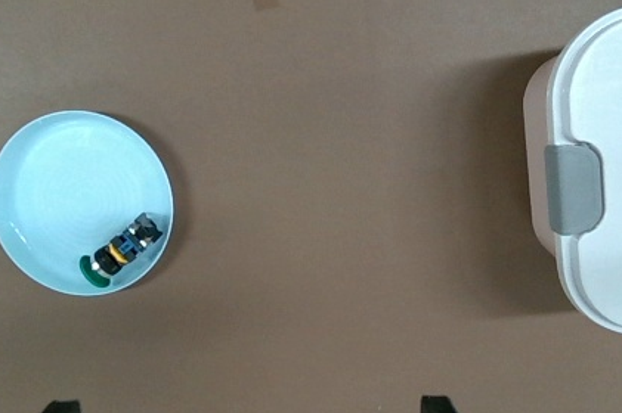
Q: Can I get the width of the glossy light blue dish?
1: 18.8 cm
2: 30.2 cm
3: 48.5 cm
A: 1
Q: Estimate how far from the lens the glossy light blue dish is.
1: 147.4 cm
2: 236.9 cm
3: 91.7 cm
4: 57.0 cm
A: 4
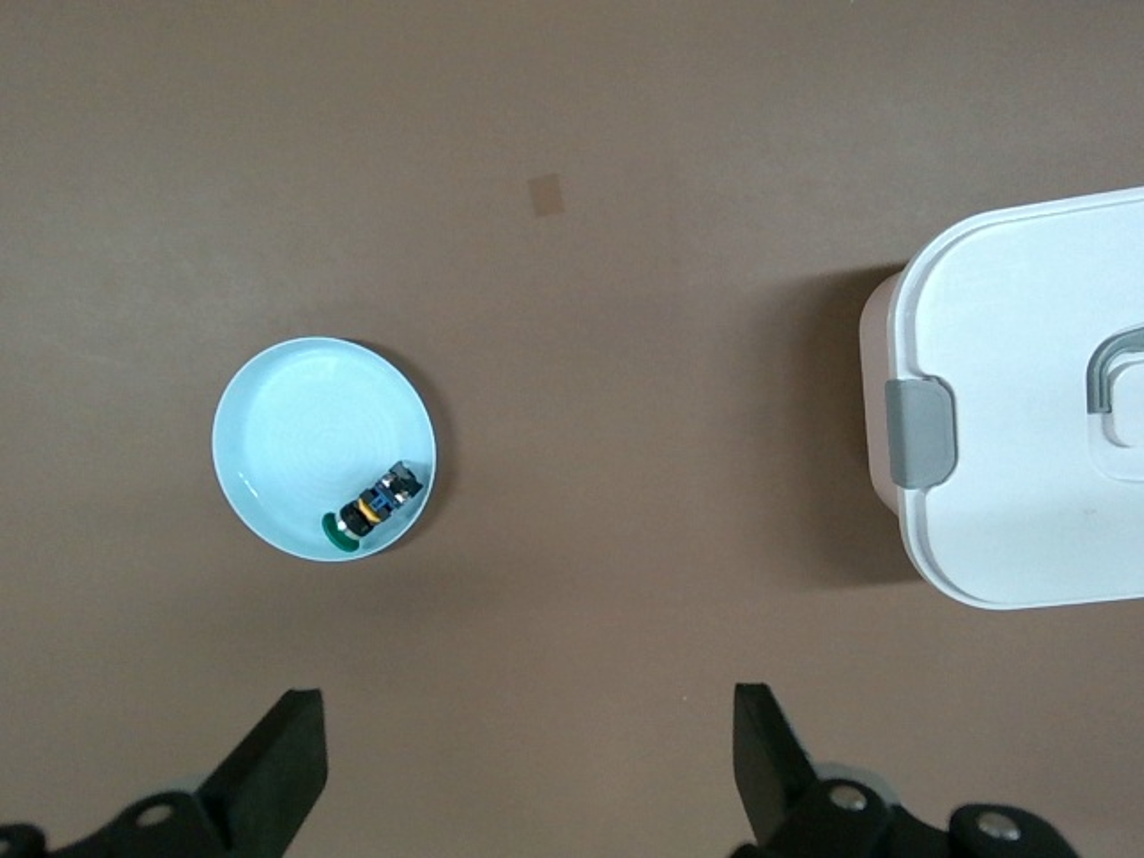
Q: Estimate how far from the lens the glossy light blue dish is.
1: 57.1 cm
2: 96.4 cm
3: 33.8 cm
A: 1
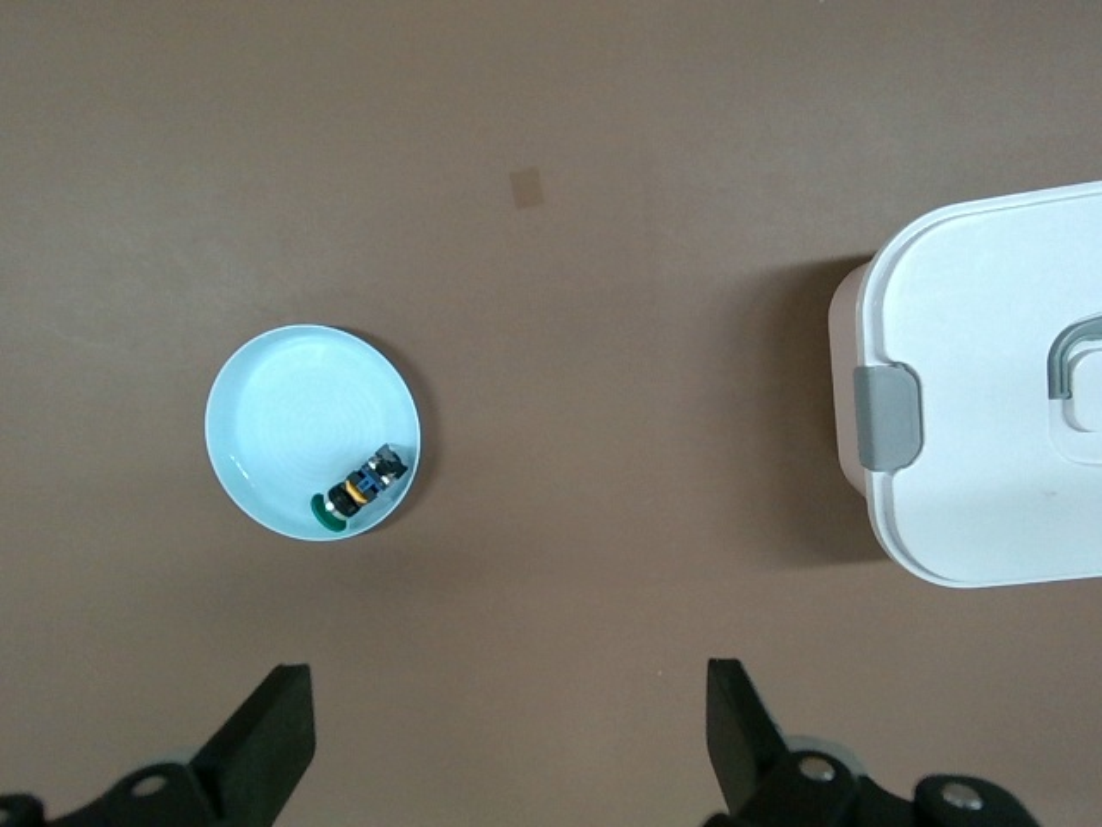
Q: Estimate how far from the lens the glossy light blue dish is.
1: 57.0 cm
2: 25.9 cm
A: 1
